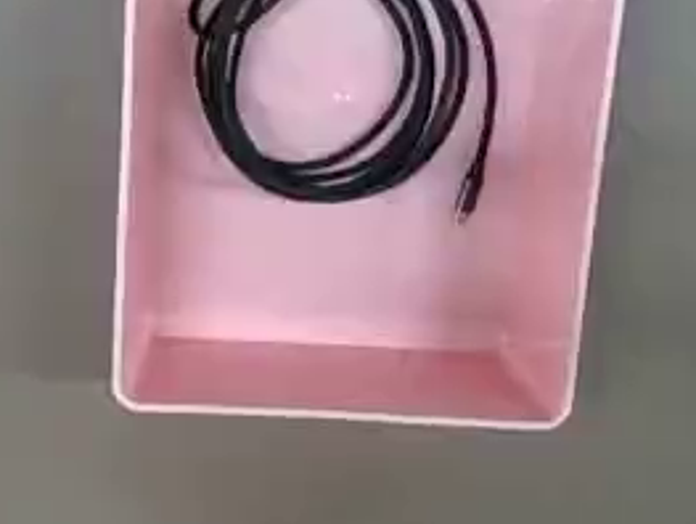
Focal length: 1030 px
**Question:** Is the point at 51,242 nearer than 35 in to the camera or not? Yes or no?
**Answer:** Yes

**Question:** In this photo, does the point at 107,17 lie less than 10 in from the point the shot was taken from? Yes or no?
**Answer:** No

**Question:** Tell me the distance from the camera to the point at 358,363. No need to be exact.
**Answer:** Approx. 24 in

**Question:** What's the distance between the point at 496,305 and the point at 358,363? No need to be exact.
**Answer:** Approx. 4 in

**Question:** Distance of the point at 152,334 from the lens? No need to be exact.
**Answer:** Approx. 24 in

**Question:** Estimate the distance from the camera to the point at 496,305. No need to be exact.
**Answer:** Approx. 25 in

